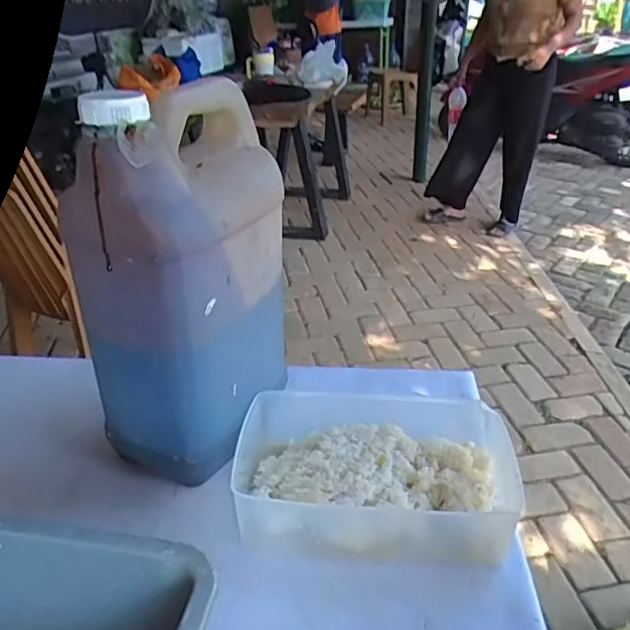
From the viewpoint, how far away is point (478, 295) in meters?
2.458

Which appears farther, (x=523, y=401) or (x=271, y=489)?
(x=523, y=401)

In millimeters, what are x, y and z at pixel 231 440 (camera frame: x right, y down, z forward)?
(-73, 110, 514)

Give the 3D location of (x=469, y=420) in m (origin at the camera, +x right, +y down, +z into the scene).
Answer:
(0.141, 0.096, 0.536)

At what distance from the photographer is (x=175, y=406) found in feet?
1.558

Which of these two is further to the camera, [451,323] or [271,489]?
[451,323]

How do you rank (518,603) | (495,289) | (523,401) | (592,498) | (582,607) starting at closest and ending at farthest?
(518,603)
(582,607)
(592,498)
(523,401)
(495,289)

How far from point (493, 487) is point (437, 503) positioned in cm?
5.3

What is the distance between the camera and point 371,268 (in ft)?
9.019

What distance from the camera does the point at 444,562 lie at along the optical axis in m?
0.449

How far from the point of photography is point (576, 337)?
2.143 metres

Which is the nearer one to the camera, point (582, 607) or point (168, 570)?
point (168, 570)

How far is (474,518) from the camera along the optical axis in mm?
421

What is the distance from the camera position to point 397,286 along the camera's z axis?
100.44 inches

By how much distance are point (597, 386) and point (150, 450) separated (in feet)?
5.701

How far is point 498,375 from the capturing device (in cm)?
194.4

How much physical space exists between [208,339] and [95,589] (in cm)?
18.8

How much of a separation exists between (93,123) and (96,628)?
1.060ft

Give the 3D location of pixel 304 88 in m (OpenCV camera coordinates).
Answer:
(-0.050, -1.075, 2.779)

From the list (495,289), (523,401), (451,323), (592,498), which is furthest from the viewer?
(495,289)

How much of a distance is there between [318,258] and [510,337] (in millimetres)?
1054

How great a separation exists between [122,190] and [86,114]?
5.4cm

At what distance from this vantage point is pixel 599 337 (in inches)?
85.96
